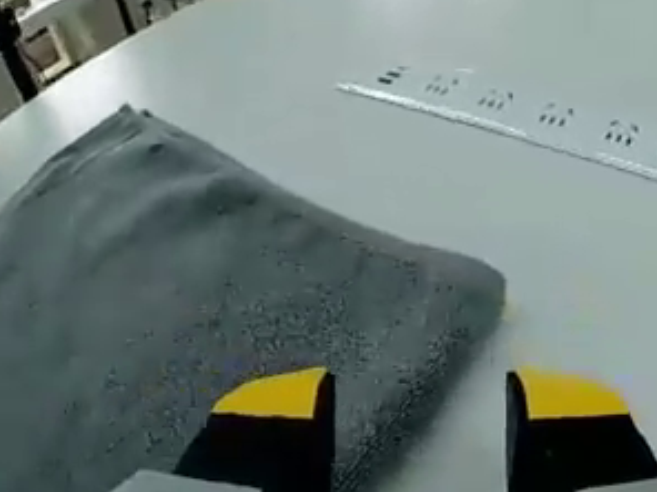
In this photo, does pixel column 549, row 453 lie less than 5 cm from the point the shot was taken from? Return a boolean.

false

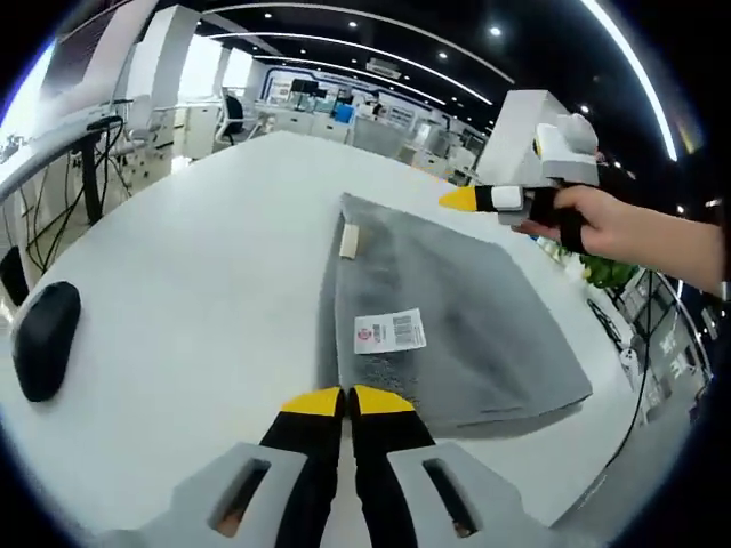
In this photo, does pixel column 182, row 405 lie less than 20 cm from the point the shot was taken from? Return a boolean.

true

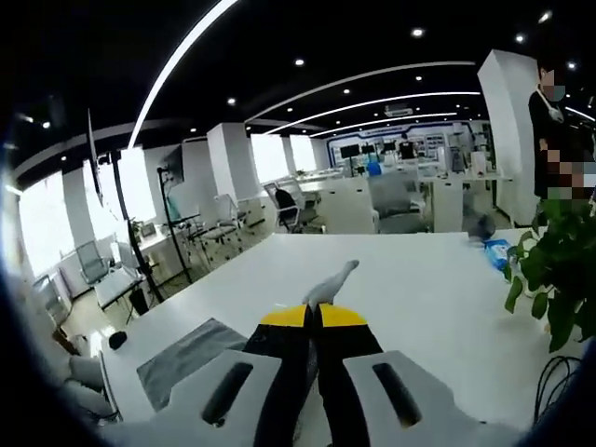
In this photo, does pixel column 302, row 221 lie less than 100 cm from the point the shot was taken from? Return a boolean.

false

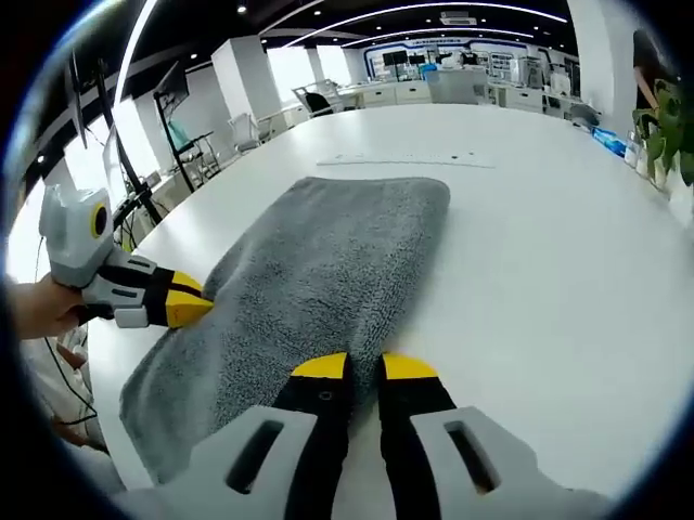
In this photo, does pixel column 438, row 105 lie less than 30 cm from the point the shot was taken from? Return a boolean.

false

